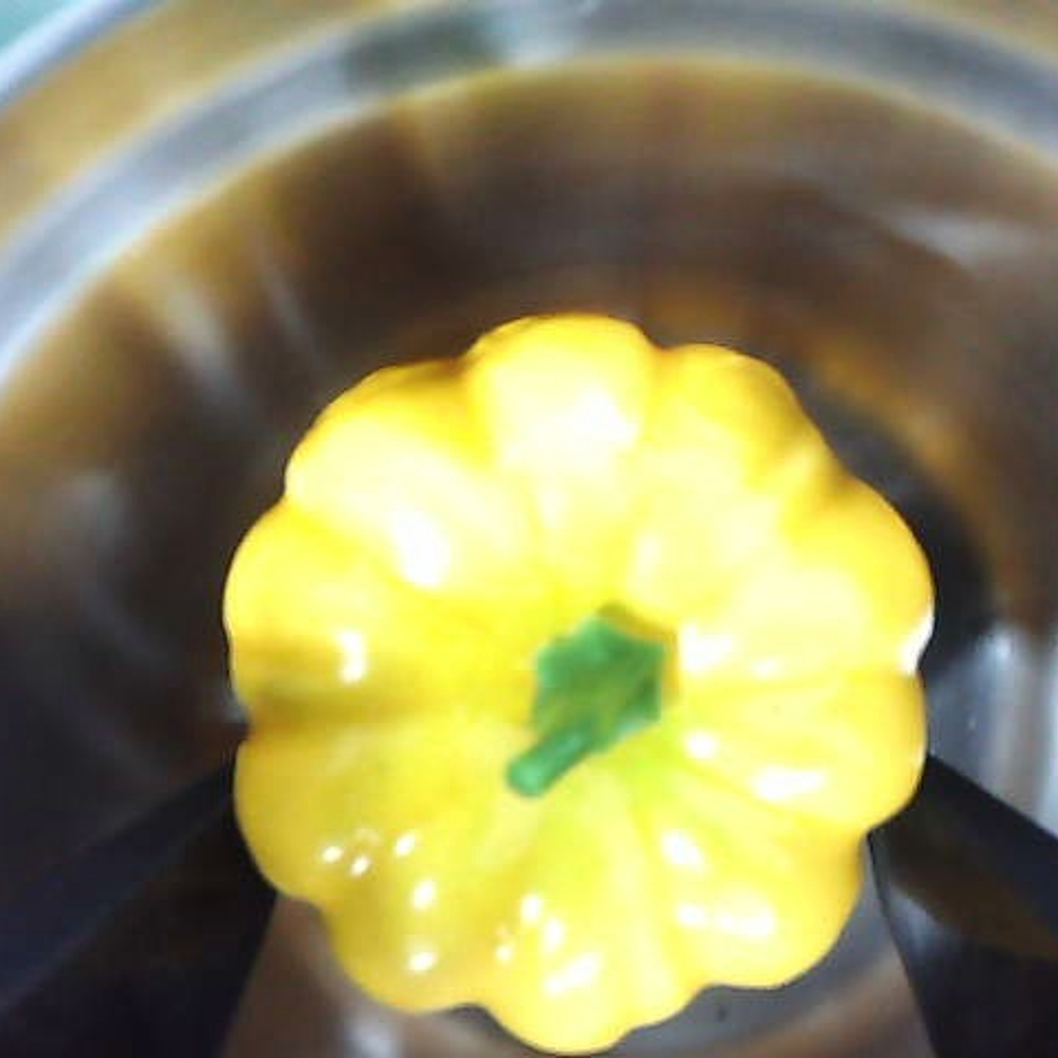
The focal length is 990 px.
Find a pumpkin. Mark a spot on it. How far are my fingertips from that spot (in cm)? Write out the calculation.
Where the fingertips would meet: at (580, 764), depth ≈ 12.3 cm
Pumpkin: at (578, 671), depth ≈ 9.0 cm
Forward = object depth − fingertip depth = 9.0 − 12.3 = -3.3 cm
Right of the fingertips ≈ 0.0 cm
Down from the fingertips ≈ -1.6 cm
Distance = √(forward² + right² + down²) = √((-3.3)² + 0.0² + (-1.6)²) = 3.7 cm
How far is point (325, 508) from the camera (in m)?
0.093
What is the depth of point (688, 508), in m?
0.093
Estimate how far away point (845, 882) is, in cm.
9.5
